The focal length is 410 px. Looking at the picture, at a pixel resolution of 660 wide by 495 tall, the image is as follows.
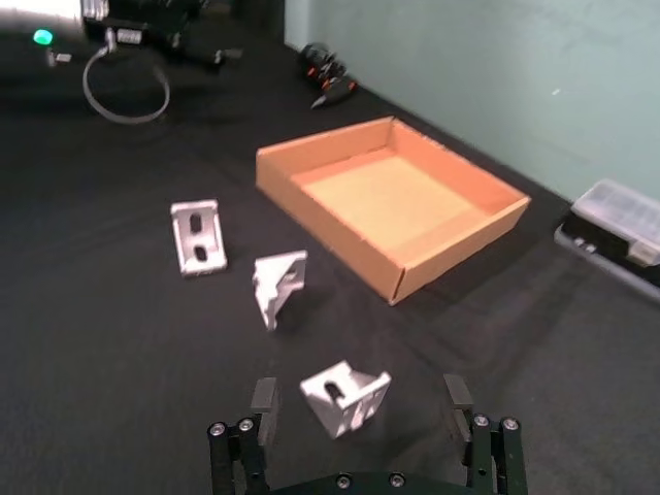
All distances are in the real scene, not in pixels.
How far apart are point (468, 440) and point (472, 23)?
0.85 metres

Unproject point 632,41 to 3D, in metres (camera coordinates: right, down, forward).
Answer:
(0.460, -0.313, 0.611)

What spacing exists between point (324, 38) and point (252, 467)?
1180mm

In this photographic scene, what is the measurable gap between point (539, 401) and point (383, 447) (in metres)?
0.12

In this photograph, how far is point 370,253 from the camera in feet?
1.07

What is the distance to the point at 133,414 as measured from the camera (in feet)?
0.77

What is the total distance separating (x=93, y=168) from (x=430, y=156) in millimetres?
368

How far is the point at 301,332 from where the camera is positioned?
0.973 ft

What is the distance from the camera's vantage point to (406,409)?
0.26m

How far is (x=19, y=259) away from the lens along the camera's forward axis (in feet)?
1.00

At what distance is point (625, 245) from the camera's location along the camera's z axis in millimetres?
387

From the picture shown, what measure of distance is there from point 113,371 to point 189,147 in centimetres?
28.5

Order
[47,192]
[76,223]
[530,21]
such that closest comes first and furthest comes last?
[76,223], [47,192], [530,21]

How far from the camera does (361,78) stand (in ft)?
3.45

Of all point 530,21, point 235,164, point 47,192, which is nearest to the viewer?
point 47,192

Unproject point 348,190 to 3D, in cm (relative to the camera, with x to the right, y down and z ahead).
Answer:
(2.1, -6.3, 44.3)

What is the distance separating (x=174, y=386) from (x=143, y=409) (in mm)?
21

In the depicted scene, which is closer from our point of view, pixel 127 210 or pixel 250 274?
pixel 250 274

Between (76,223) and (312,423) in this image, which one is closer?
(312,423)

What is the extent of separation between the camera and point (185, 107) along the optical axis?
1.745 feet

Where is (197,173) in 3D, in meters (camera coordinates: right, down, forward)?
(-0.138, -0.078, 0.425)

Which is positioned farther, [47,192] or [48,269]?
[47,192]

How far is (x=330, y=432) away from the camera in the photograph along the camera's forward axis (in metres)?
0.24
